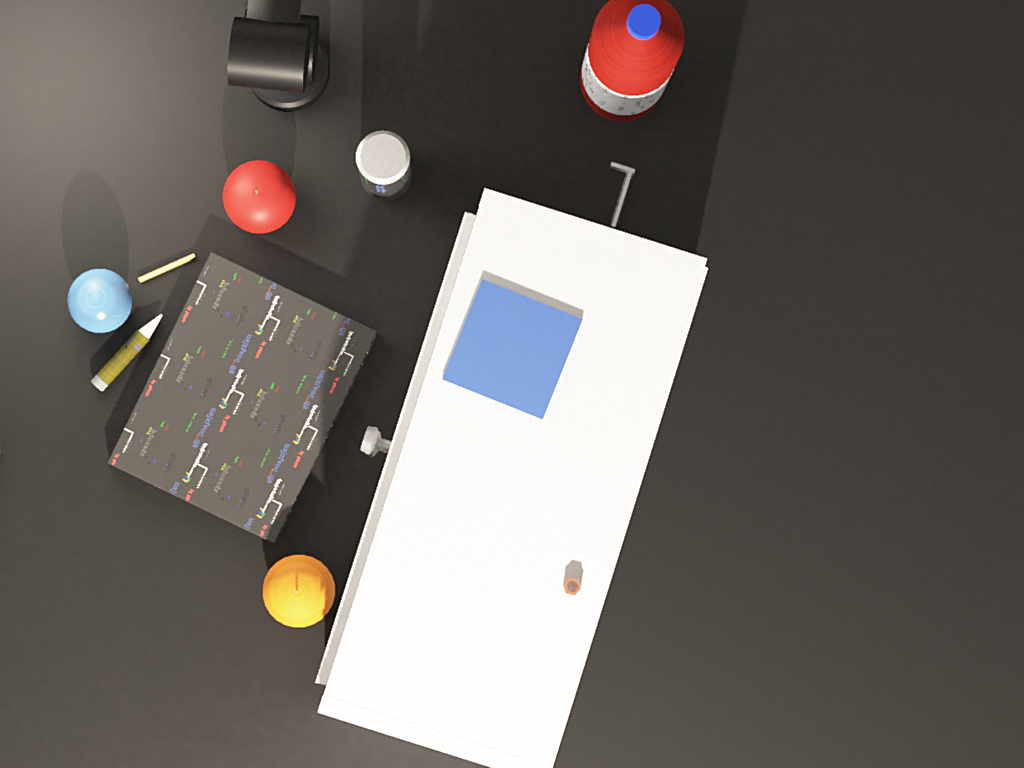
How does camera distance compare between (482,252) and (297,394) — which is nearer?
(482,252)

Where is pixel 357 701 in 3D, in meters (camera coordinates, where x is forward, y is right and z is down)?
(2.473, -0.146, 0.301)

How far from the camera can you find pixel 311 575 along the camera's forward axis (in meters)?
2.620

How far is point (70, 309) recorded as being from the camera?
2.647 metres

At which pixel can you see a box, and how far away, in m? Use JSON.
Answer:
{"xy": [242, 397], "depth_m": 2.669}

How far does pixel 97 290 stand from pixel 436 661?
520 millimetres

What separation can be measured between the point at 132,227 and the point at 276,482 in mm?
305

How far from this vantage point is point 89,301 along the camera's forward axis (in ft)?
8.626

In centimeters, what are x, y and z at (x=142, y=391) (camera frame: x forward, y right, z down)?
(266.8, -37.7, 0.8)

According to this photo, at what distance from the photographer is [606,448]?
2.493 m

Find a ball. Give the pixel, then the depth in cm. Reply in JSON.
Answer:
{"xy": [99, 300], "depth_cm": 262.9}

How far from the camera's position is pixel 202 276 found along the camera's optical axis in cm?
267.6

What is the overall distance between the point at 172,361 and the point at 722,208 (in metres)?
0.590

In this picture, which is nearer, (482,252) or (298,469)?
(482,252)

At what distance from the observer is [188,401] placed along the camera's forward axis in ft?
8.752

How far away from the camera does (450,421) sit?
2491 millimetres

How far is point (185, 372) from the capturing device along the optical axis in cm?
266.9

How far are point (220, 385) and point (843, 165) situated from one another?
685 mm

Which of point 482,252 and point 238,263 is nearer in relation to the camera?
point 482,252
